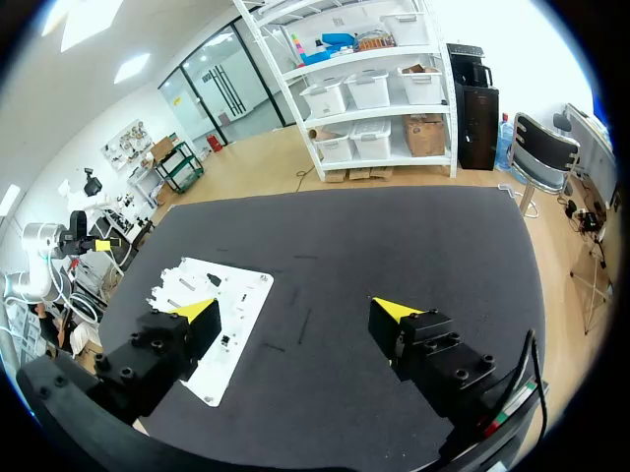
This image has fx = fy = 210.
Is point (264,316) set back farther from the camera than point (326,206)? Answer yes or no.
No
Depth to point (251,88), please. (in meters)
2.648
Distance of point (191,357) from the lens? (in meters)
0.066
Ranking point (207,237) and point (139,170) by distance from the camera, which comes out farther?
point (139,170)
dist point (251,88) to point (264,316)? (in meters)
3.395
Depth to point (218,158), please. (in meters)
3.266
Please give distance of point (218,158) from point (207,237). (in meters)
3.252
